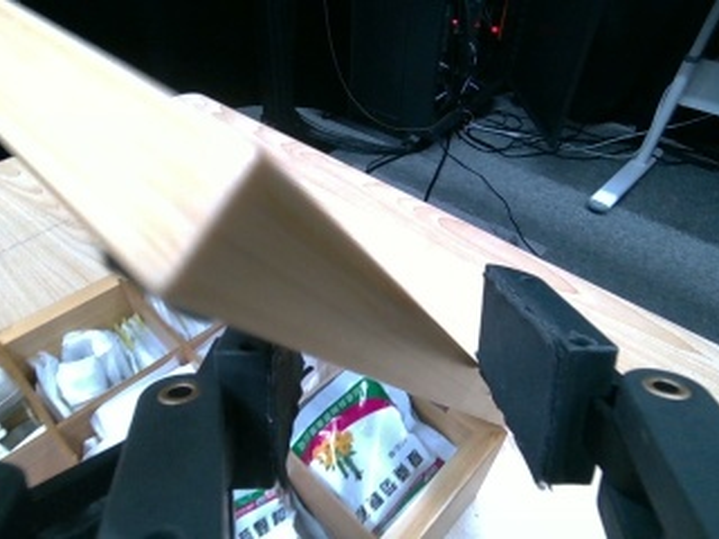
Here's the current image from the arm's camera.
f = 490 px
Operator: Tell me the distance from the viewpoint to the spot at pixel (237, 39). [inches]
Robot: ~56.4in.
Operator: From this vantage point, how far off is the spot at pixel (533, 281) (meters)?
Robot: ~0.094m.
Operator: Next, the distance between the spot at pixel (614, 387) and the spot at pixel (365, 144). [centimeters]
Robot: ~176.3cm.
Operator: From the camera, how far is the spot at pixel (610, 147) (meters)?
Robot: ~1.828m.
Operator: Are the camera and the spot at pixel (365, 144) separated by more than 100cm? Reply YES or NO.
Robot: YES.
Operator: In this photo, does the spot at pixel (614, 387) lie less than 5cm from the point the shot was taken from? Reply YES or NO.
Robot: NO.
